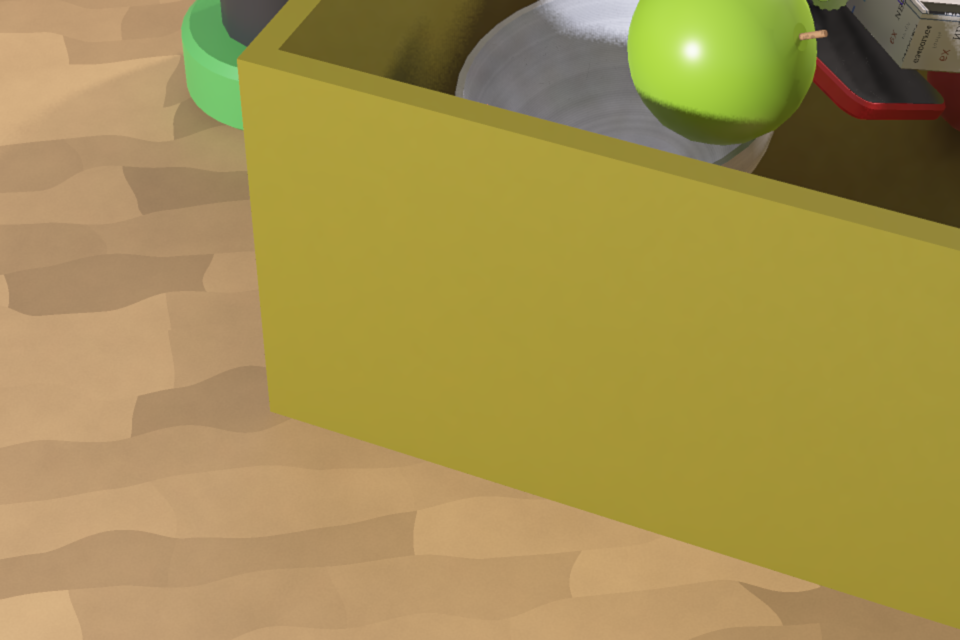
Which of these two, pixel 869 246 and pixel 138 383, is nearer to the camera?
pixel 869 246

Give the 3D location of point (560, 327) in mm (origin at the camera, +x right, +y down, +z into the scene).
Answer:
(28, 3, 848)

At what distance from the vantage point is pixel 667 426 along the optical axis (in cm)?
85.7

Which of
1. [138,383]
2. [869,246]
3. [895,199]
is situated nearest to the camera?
[869,246]

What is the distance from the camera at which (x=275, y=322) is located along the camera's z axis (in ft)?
2.989

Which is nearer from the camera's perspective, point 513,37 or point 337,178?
point 337,178

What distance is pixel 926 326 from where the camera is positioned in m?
0.777

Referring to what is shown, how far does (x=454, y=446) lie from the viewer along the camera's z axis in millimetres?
913

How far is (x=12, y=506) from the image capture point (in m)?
0.909

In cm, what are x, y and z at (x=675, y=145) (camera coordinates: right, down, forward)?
(7.9, -7.0, 96.9)

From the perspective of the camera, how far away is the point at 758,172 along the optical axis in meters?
1.051

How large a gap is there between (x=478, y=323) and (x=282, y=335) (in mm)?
90

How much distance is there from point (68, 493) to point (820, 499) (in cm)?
28.5

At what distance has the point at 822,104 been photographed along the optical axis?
1.087 meters

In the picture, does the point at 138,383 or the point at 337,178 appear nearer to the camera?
the point at 337,178

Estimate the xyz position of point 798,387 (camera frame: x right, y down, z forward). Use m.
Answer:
(0.108, 0.023, 0.818)

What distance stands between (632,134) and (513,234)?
0.162m

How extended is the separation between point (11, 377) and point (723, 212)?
1.072 ft

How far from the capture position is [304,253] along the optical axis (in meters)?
0.880

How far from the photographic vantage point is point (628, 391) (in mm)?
854

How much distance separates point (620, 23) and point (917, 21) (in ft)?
0.397

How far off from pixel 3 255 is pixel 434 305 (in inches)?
9.44

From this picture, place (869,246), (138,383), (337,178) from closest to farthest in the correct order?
1. (869,246)
2. (337,178)
3. (138,383)
